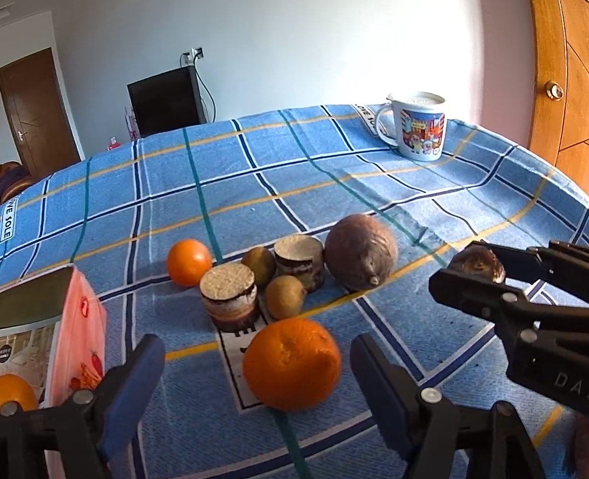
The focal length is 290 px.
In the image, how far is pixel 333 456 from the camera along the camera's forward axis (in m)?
0.104

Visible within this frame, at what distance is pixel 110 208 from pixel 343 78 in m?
1.139

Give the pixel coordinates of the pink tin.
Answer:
(8,364)

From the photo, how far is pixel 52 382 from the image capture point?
81 millimetres

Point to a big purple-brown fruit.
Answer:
(361,251)

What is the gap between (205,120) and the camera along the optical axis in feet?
4.905

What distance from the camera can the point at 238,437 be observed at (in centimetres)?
11.1

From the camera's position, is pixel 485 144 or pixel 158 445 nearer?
pixel 158 445

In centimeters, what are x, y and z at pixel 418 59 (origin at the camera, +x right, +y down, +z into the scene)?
(51.1, -70.8, 88.9)

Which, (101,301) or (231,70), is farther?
(231,70)

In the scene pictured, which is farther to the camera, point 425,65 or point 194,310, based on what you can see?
point 425,65

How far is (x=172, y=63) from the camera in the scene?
153.4 centimetres

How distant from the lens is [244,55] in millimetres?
1264

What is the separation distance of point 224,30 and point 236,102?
0.446 m

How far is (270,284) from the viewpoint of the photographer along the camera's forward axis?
17.2cm

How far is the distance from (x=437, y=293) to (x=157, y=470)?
168 millimetres

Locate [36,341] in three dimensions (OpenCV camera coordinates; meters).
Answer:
(-0.203, 0.078, 0.146)

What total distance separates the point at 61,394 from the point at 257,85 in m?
1.544

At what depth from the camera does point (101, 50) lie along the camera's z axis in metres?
1.847
